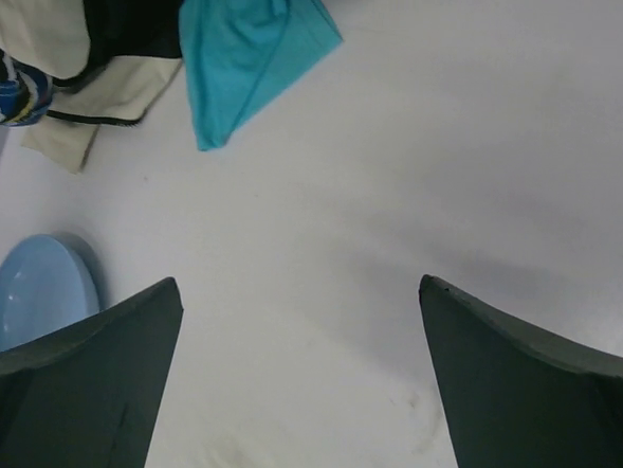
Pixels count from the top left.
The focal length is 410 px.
Find the distance between the spot at pixel 394,55 and the camera. (in meters)
It's roughly 0.275 m from the lens.
Can you tell me whether the spot at pixel 105,114 or the spot at pixel 394,280 is closer to the camera?
Looks like the spot at pixel 394,280.
Is the spot at pixel 108,362 at less than 0.05 m from the camera? Write 1 for yes and 0 for no.
0
